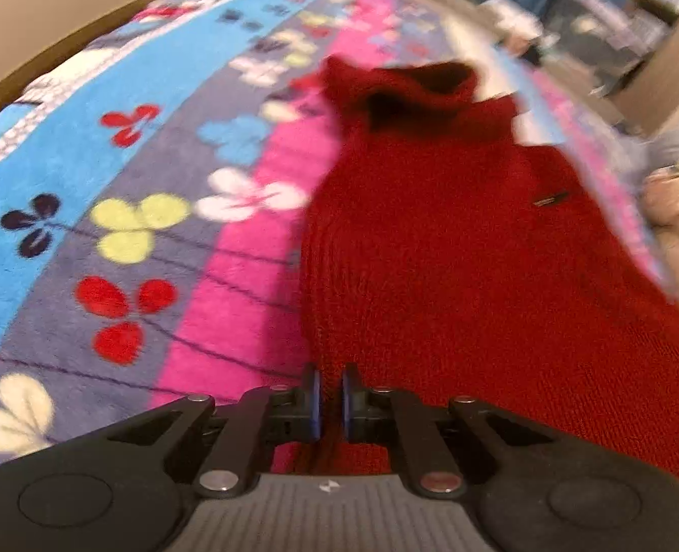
Q: From the camera, how far is pixel 254,79? A rough figure will do.
A: Close to 38 cm.
Q: Give me the range from the camera to pixel 205,432. A rough figure will do.
A: Around 8 cm.
Q: What distance is pixel 571,139 from the camera at? A rough figure will do.
A: 88 cm.
Q: Which one is more distant from the lens: pixel 293,15 or pixel 64,33?
A: Pixel 64,33.
Q: Hey, which is nearer the camera, pixel 591,31 or pixel 251,274?
A: The closer one is pixel 251,274.
Q: I'd like to know the distance between pixel 251,274 and pixel 571,139. A rough figure will do.
A: Somewhere around 105 cm.
